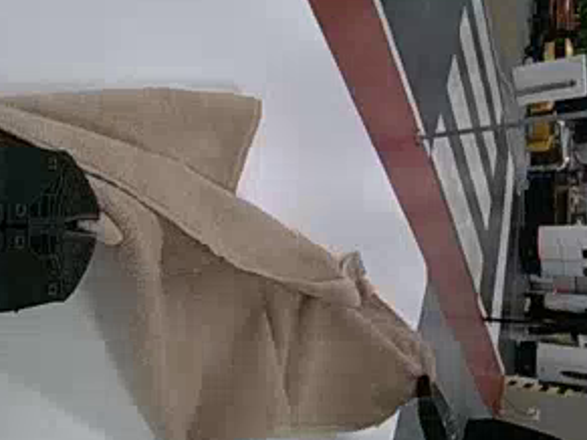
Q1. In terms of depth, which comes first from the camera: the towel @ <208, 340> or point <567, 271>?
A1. Of the towel @ <208, 340> and point <567, 271>, the camera is closer to the towel @ <208, 340>.

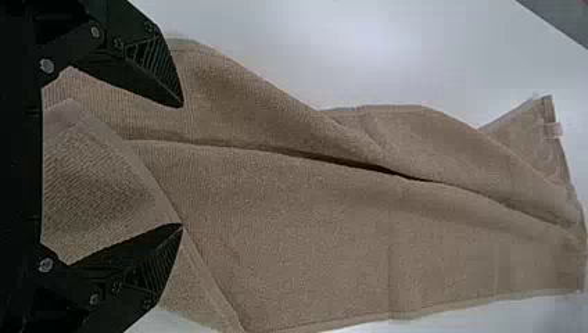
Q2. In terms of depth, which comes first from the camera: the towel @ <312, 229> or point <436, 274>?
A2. Of the towel @ <312, 229> and point <436, 274>, the camera is closer to the towel @ <312, 229>.

